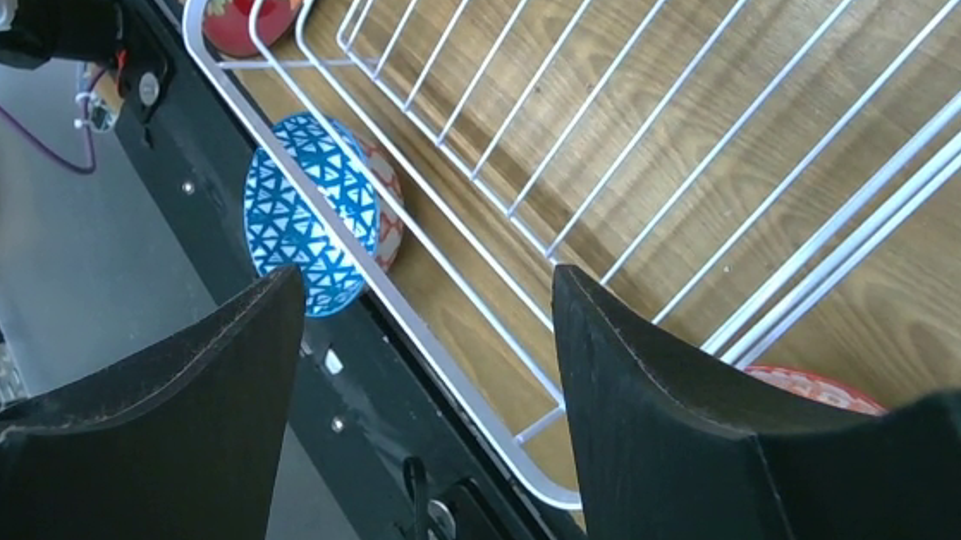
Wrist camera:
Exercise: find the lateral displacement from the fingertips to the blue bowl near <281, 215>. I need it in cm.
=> 10.2 cm to the left.
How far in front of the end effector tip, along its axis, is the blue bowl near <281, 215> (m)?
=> About 0.184 m.
